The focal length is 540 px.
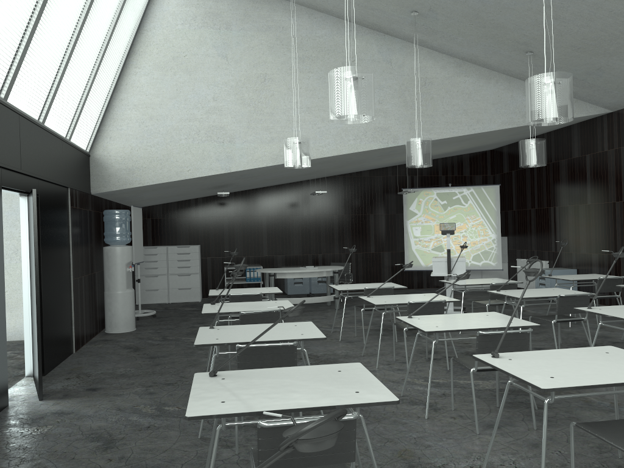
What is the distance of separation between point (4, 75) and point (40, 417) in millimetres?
2804

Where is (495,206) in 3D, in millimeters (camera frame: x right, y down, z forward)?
(3839, -581, 11330)

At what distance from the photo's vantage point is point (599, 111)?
8893mm

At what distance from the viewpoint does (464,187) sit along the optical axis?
11491 mm

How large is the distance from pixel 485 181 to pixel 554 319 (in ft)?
25.3

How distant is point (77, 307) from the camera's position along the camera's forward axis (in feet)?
21.9

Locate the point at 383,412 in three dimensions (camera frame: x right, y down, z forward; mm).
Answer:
(546, 1364, 4121)

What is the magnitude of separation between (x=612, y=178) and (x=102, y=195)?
8.14 metres

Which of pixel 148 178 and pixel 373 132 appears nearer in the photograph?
pixel 148 178

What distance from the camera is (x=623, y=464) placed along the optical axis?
10.3 ft

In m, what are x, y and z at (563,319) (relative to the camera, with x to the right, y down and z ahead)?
(2.63, 0.89, 5.66)

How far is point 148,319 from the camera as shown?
8.95m

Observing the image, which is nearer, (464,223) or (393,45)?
(393,45)

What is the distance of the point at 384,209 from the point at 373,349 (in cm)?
649

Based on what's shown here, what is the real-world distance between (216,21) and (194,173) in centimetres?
228

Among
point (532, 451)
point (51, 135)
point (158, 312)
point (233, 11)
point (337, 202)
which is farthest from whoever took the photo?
point (337, 202)

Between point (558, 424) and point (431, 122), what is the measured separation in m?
5.54

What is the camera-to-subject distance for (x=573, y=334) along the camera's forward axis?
6.88 m

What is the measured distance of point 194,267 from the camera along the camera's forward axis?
11.1 metres

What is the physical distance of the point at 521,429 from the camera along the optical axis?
12.2 feet

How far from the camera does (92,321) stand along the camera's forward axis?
7.43 m

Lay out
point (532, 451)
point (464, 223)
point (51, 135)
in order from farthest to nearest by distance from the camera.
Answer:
point (464, 223) > point (51, 135) > point (532, 451)

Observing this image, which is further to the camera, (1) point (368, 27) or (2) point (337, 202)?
(2) point (337, 202)
